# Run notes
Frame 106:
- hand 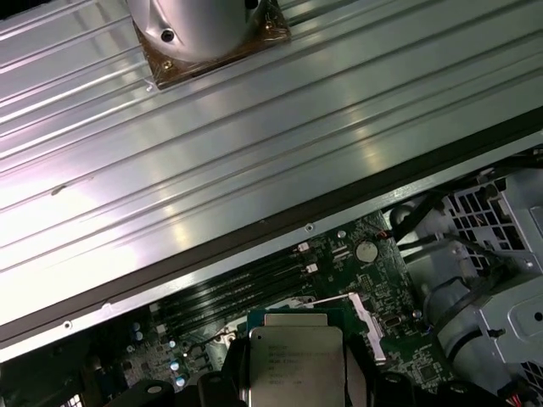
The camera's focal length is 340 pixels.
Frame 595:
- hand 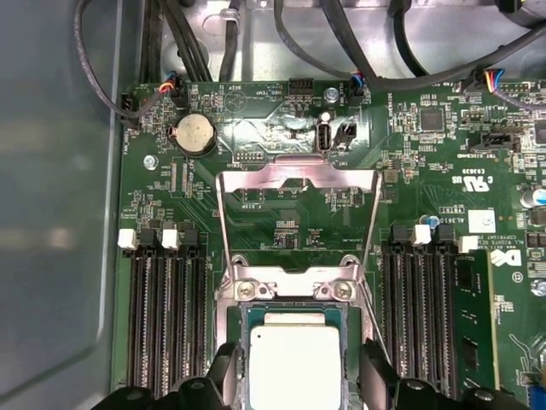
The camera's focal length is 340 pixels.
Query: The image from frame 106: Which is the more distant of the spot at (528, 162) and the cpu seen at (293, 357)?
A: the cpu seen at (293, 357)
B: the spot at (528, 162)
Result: B
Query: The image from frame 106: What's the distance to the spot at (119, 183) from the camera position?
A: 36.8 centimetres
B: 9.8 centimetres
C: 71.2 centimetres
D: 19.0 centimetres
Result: A
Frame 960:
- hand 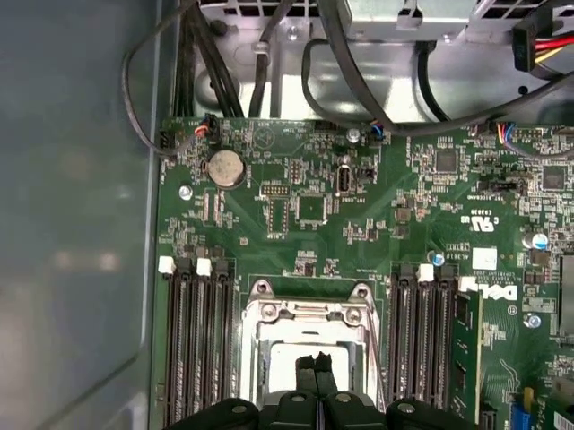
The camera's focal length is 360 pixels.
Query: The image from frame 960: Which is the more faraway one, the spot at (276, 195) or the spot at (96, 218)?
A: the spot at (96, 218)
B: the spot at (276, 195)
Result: B
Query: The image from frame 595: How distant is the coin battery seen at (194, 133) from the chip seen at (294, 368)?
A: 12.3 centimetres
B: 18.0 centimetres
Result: A
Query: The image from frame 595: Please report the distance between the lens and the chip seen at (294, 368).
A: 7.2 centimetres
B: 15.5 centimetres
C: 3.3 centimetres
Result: B
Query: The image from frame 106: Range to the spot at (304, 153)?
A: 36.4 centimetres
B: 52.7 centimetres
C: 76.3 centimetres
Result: A
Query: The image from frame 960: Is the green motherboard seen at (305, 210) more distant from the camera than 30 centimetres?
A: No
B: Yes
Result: A
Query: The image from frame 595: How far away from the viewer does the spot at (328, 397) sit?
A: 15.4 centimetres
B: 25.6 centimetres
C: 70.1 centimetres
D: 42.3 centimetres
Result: A
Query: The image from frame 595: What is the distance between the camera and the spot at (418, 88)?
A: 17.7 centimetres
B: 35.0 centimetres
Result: A
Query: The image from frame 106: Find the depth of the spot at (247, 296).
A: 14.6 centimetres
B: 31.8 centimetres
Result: B
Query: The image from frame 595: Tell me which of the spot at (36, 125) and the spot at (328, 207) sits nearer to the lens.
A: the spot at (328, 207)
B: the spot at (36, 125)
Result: B
